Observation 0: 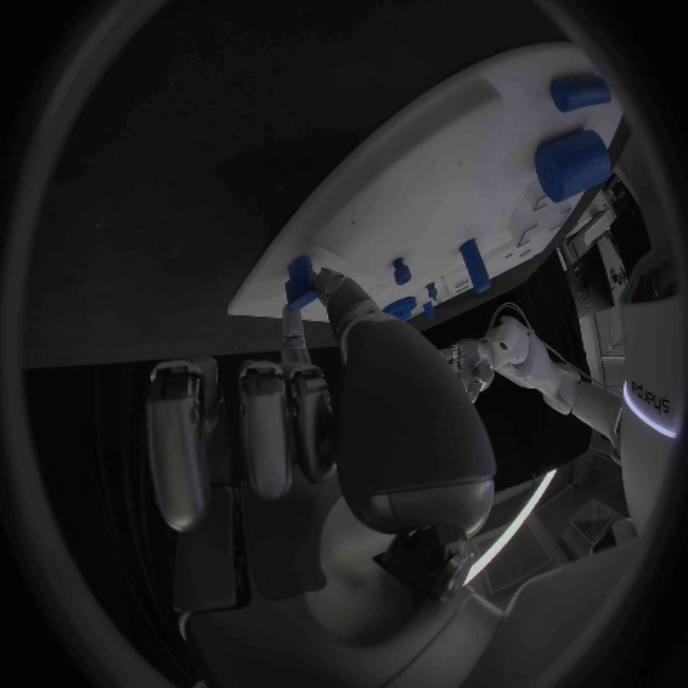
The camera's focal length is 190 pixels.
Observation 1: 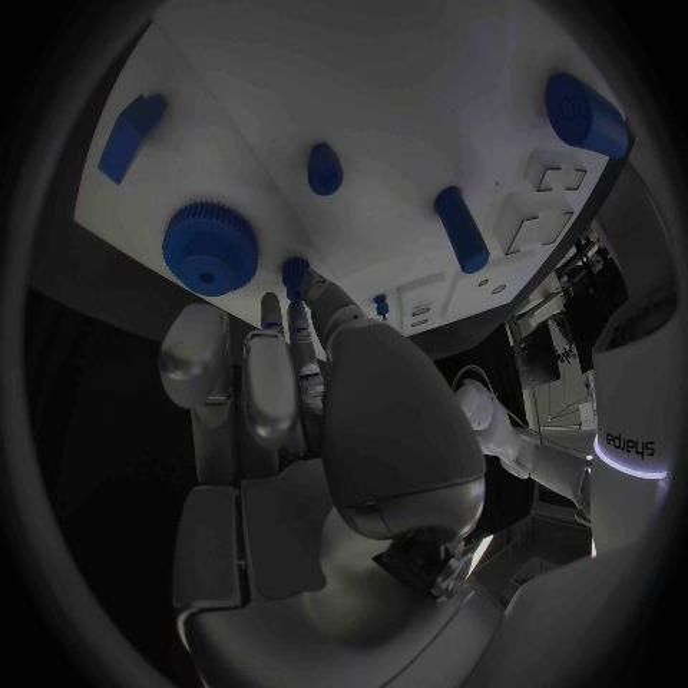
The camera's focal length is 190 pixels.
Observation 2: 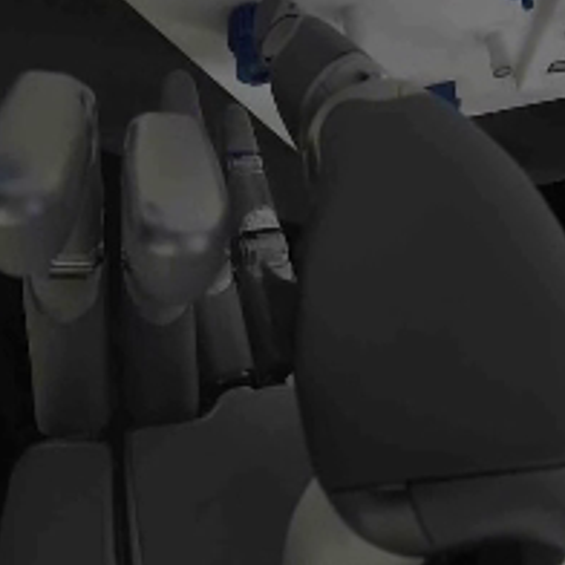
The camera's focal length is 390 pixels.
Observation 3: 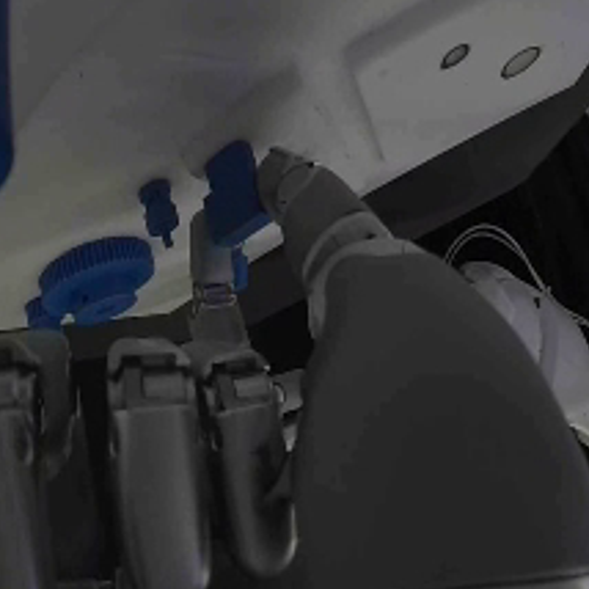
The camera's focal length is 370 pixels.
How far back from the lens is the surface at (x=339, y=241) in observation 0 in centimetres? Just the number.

11.1

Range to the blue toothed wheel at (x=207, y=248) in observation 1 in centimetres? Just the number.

8.4

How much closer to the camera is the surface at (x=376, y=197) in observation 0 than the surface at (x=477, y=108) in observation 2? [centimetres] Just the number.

13.7

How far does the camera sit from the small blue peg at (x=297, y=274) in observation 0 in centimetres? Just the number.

12.5

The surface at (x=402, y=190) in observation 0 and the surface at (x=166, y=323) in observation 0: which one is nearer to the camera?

surface at (x=402, y=190) in observation 0

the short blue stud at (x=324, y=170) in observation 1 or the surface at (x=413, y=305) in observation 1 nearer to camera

short blue stud at (x=324, y=170) in observation 1

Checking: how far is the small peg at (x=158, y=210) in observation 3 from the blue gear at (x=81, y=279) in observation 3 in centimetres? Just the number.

5.4

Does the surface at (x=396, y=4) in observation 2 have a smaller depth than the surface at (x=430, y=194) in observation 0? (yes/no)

no

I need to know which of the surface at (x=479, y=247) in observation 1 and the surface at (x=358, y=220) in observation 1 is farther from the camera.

surface at (x=358, y=220) in observation 1

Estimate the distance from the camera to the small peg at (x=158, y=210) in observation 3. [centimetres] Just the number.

14.2

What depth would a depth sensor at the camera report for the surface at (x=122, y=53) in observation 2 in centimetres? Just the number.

15.6

